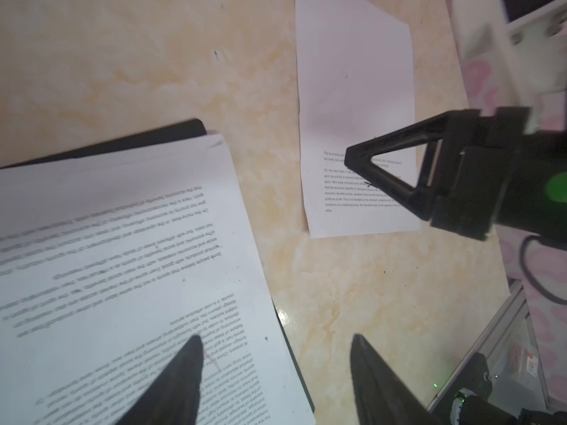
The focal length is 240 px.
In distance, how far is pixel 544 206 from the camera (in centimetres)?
13.2

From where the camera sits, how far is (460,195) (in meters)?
0.133

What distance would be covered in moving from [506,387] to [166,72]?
72.1cm

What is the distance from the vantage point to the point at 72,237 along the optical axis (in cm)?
16.4

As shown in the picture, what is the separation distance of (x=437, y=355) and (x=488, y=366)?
0.516 ft

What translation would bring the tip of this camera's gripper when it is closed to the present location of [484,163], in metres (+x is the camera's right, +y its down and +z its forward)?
(0.107, -0.074, 0.032)

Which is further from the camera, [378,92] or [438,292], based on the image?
[438,292]

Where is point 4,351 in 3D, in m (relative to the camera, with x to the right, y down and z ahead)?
(-0.177, 0.082, 0.144)

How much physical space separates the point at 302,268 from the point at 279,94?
179mm

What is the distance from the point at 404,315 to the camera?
13.36 inches

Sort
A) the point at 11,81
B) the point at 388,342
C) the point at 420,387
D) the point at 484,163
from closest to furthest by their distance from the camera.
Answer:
the point at 484,163 → the point at 11,81 → the point at 388,342 → the point at 420,387

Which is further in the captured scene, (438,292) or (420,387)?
(438,292)

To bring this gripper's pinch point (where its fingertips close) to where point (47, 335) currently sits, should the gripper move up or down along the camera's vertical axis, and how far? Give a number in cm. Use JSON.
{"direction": "down", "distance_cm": 2.7}

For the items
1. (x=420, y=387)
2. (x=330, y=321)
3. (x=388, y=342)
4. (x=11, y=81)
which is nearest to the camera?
(x=11, y=81)

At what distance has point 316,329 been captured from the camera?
26.6 cm

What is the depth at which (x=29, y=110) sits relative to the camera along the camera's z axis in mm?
160

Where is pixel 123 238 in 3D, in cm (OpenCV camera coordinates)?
(-12.3, 1.8, 17.9)

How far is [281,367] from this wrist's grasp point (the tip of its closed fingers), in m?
0.174

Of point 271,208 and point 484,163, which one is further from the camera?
point 271,208

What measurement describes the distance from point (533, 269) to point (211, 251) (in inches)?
25.88

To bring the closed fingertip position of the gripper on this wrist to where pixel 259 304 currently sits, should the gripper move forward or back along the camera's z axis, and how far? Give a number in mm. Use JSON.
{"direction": "forward", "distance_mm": 136}

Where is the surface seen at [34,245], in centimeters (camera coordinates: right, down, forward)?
(-16.7, 2.0, 15.4)

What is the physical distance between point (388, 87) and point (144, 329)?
1.323 feet

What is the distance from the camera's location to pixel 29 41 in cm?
16.3

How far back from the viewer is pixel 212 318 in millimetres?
209

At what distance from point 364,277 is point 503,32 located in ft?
0.794

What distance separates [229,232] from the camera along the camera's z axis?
0.221 metres
